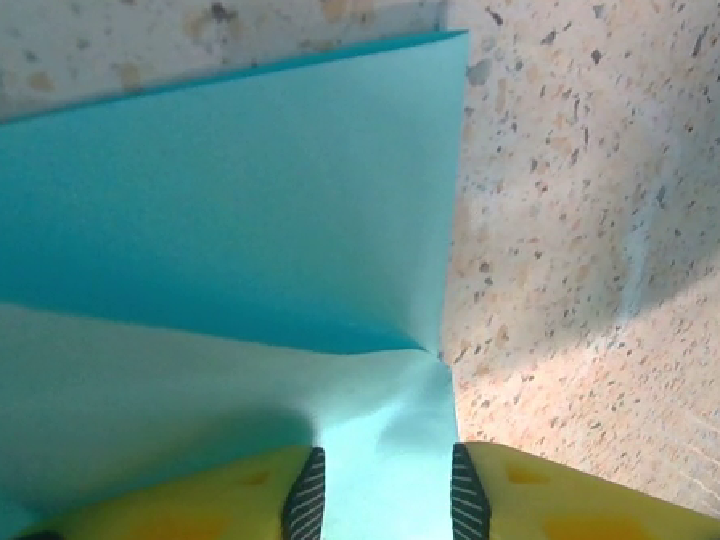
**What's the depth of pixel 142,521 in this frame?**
Around 0.067 metres.

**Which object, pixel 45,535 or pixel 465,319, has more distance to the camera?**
Pixel 465,319.

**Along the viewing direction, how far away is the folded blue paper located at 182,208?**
Around 0.061 metres.

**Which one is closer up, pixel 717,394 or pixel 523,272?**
Pixel 523,272.

